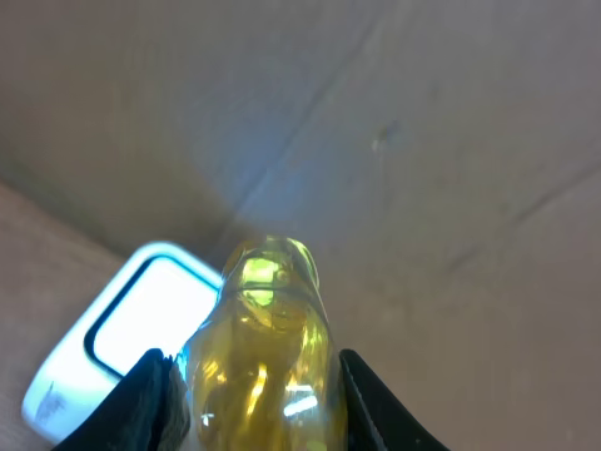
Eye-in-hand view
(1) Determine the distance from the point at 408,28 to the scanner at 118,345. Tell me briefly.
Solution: Approximately 238 mm.
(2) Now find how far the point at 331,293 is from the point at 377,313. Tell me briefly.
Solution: Straight line: 40 mm.
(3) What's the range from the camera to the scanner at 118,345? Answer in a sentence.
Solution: The scanner at 118,345 sits about 231 mm away.
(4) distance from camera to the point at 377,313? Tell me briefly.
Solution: Around 333 mm.
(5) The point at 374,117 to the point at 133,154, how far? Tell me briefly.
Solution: Estimated: 178 mm.
